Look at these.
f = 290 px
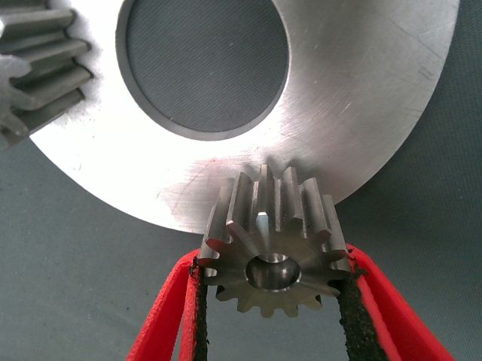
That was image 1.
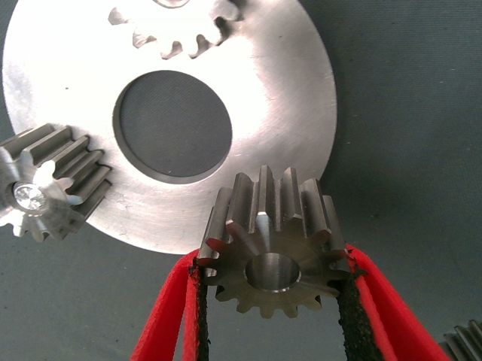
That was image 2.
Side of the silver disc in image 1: right.
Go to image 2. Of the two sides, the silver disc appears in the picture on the left.
